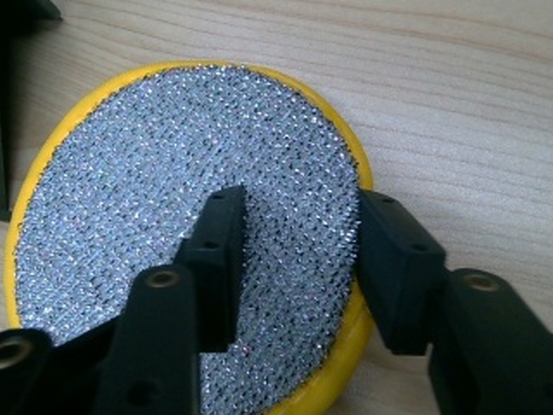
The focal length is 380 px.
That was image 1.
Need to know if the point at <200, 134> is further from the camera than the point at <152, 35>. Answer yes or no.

no

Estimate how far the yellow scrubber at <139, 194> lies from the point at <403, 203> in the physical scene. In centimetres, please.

8.0

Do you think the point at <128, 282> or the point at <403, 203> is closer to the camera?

point at <128, 282>

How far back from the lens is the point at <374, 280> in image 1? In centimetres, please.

8.2

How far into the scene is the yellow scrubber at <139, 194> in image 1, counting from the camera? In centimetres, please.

10.0

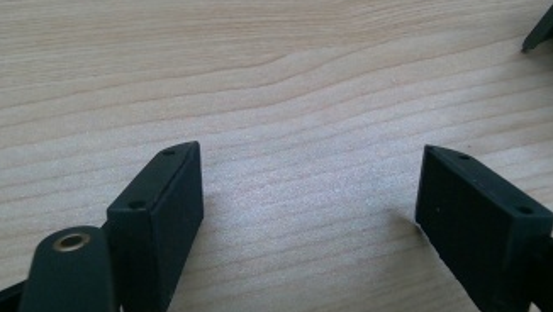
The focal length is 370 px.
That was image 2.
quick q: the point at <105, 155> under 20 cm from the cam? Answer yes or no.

yes

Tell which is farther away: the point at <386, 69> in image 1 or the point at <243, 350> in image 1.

point at <386, 69> in image 1

